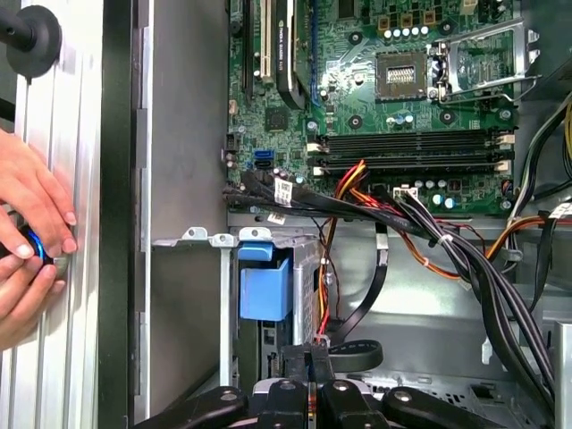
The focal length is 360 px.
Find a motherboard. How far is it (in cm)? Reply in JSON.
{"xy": [336, 85], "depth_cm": 31.4}
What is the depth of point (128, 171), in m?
0.183
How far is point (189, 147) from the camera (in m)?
0.272
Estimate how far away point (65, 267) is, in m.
0.400
